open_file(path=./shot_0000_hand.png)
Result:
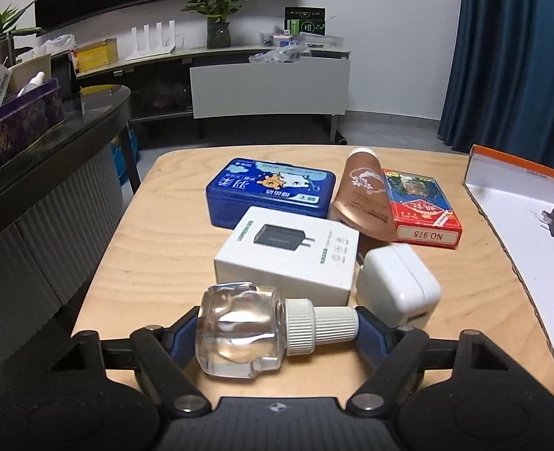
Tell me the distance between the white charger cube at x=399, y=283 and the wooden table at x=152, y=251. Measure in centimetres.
16.7 cm

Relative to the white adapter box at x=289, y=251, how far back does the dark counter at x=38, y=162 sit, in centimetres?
4.4 cm

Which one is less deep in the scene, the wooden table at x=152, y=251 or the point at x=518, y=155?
the wooden table at x=152, y=251

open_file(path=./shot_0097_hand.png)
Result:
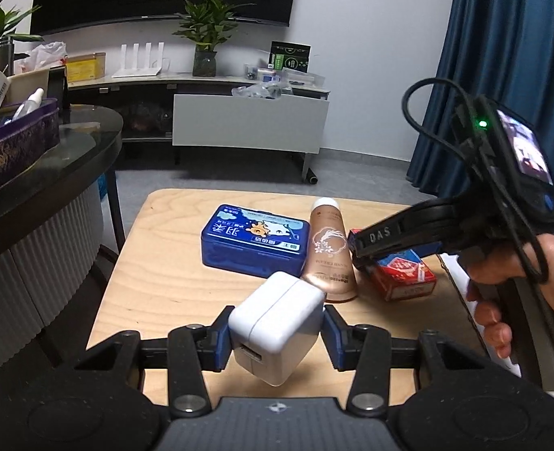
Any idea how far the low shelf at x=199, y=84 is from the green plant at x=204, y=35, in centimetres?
25.7 cm

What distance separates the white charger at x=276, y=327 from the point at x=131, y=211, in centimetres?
105.4 cm

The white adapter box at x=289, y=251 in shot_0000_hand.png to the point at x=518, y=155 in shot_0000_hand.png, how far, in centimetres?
143.7 cm

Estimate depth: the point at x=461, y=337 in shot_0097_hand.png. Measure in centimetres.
21.6 cm

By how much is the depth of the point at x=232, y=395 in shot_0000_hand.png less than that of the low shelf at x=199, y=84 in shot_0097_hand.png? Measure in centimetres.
98.8 cm

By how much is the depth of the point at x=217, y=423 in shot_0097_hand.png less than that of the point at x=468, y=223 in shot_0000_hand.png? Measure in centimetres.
19.0 cm

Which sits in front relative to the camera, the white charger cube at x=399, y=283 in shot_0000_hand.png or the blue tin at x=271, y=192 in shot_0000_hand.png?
the white charger cube

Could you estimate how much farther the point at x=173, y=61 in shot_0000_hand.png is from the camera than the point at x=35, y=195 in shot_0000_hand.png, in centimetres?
86.4 cm

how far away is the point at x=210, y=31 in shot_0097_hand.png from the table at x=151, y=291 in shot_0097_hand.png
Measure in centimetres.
124.0 cm

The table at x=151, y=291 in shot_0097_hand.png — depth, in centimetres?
22.2 cm

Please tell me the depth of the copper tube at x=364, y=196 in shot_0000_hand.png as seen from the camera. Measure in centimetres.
20.9 cm

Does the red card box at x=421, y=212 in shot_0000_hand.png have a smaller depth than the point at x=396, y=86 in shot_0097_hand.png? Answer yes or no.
yes

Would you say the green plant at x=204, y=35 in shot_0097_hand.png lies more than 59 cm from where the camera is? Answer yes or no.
yes

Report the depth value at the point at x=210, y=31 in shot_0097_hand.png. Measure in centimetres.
107.8 cm

